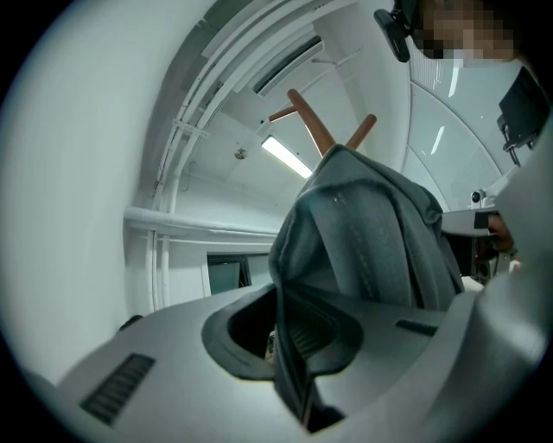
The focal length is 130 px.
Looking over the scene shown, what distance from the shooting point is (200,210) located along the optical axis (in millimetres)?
1807

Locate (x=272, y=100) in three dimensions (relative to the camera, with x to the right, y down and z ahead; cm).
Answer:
(-3.5, -161.7, 138.1)

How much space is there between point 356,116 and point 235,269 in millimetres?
3726

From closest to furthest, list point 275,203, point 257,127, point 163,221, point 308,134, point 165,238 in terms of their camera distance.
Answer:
point 163,221 → point 165,238 → point 257,127 → point 308,134 → point 275,203

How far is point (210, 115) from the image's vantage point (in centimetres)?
97.2

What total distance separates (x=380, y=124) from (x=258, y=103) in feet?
7.741

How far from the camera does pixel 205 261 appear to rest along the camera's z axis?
1.734m

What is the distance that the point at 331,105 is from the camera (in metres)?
1.529

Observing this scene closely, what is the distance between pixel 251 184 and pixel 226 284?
206.7 cm

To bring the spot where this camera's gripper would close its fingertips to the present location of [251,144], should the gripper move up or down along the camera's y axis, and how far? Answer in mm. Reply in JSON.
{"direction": "up", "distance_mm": 1276}

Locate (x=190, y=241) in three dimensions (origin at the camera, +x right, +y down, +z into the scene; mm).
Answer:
(-1215, 295, 1672)

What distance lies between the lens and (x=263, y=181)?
9.049 feet

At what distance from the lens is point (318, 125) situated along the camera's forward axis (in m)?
0.185

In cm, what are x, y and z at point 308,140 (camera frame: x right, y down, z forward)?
(59.6, -146.7, 211.3)

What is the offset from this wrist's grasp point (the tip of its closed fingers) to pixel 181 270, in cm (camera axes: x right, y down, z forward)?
(-122.9, 59.0, 132.7)

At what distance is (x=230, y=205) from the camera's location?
230.4 centimetres

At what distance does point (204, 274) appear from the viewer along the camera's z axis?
164.3 centimetres

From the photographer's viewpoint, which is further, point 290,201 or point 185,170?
point 290,201

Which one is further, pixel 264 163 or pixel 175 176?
pixel 264 163

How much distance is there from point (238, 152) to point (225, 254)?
166.1 cm

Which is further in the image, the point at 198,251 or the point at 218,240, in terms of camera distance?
the point at 218,240

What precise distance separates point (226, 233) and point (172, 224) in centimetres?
74.1

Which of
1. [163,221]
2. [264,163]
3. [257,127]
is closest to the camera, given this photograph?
[163,221]

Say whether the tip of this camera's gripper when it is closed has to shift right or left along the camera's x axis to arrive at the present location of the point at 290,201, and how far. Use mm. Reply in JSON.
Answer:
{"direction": "right", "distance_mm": 448}

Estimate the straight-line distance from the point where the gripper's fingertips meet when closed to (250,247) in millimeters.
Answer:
2521

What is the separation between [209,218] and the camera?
188.6cm

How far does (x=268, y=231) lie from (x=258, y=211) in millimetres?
650
